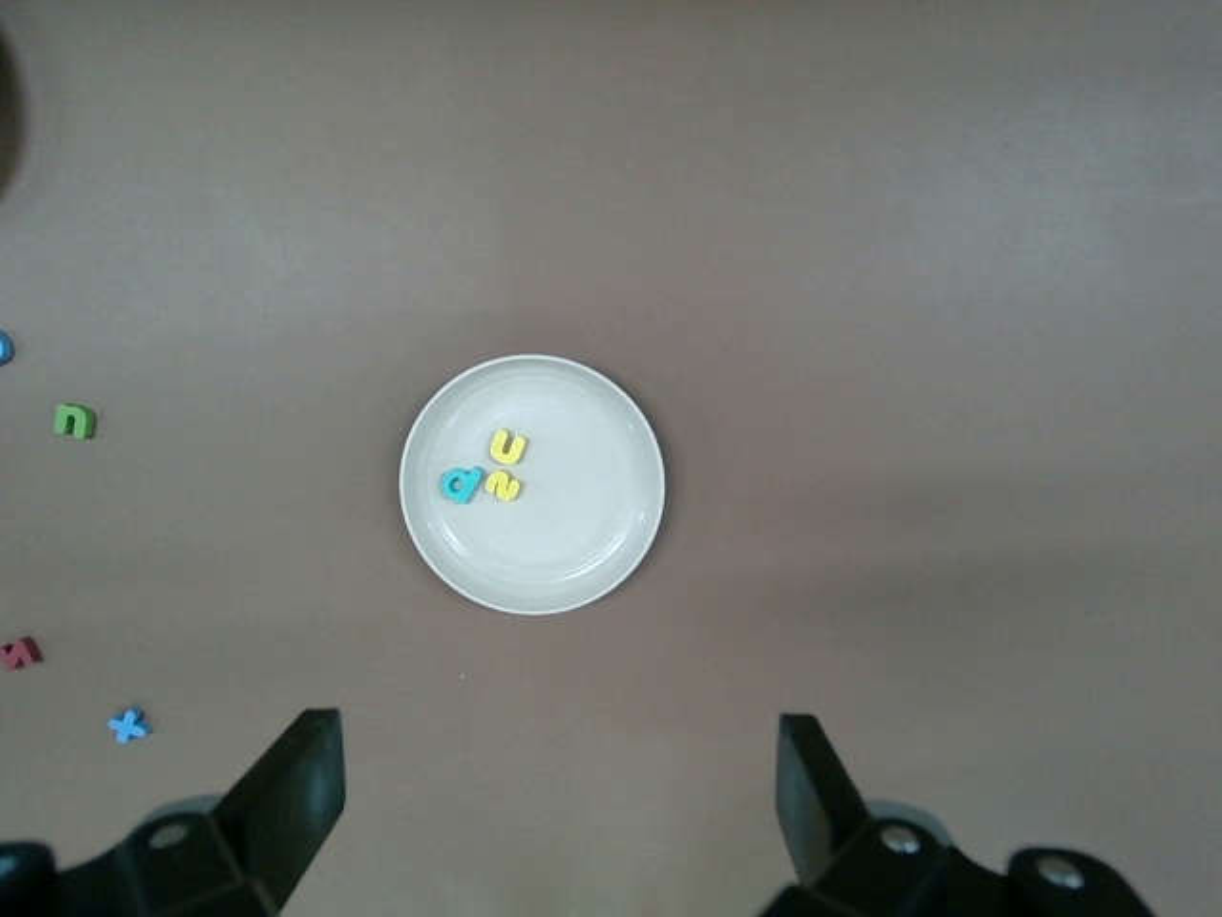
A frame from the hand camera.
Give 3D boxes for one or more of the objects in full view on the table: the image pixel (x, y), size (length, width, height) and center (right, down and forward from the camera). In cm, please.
white plate: [568, 503], [19.4, 19.2, 2.1], [-5.9, 2.2, 56.9] cm

